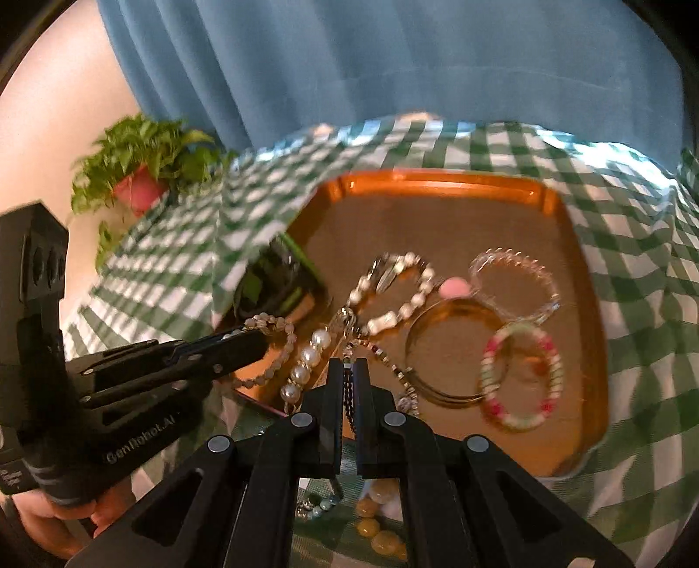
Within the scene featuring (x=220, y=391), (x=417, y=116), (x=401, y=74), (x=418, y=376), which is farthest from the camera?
(x=417, y=116)

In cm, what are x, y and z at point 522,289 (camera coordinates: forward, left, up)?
(14.7, -11.3, 0.5)

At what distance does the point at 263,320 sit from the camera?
16.1 centimetres

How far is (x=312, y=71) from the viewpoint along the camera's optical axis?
14.54 inches

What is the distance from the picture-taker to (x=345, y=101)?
0.38 meters

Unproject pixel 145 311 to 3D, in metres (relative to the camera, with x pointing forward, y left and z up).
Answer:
(0.264, 0.252, -0.019)

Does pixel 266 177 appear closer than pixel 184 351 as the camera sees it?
No

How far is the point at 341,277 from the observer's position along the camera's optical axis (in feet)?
0.68

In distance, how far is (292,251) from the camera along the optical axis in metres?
0.18

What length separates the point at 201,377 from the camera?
103mm

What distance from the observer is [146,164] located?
0.42 meters

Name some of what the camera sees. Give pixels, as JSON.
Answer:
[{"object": "thin dark-beaded chain", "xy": [393, 372]}, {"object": "pale bead bracelet", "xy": [271, 344]}]

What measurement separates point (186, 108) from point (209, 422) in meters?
0.71

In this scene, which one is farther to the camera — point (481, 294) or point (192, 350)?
point (481, 294)

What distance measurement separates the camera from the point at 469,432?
0.11 meters

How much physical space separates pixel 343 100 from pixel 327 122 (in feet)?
0.28

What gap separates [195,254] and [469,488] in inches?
14.25

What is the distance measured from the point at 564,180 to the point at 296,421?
0.34 m
